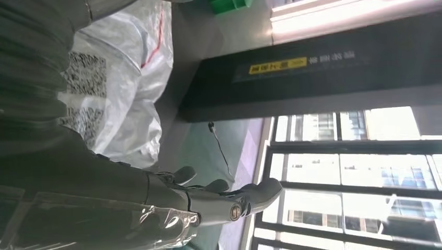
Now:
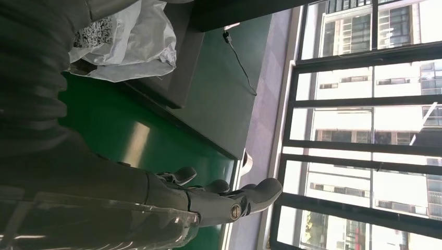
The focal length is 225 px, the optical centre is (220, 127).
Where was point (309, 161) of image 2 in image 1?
[281, 246]
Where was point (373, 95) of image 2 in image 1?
[341, 180]
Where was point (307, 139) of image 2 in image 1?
[279, 222]
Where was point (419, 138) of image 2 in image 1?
[386, 228]
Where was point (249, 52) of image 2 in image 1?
[230, 139]
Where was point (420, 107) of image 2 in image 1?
[383, 196]
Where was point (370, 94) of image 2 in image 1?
[338, 177]
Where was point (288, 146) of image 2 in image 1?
[260, 228]
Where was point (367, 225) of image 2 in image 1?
out of view
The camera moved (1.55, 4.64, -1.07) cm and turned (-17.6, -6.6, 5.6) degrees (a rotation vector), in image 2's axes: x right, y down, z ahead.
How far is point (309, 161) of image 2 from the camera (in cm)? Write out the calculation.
In image 1: (281, 246)
Lens distortion: small
Without the rotation = (281, 246) rotated by (17.6, 6.6, -5.6) degrees = (310, 164)
Parallax in y = 164 - 161 = 3 px, too small to triangulate
Depth ≈ 324.2 cm
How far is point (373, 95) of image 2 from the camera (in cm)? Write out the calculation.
In image 1: (341, 180)
Lens distortion: small
Without the rotation = (341, 180) rotated by (17.6, 6.6, -5.6) degrees = (376, 97)
Parallax in x = 376 - 373 = 3 px, too small to triangulate
Depth ≈ 305.5 cm
